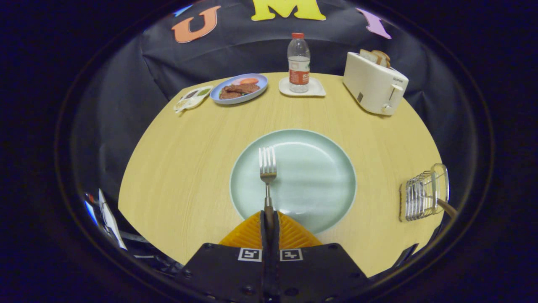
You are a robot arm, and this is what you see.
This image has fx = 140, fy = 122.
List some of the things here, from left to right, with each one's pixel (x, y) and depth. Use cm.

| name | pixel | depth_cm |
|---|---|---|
| brown meat | [224, 94] | 39.0 |
| brown meat | [245, 88] | 38.4 |
| blue plate | [262, 83] | 41.7 |
| plastic bottle | [299, 56] | 25.5 |
| light green plate | [315, 184] | 21.7 |
| white square plate | [315, 88] | 38.3 |

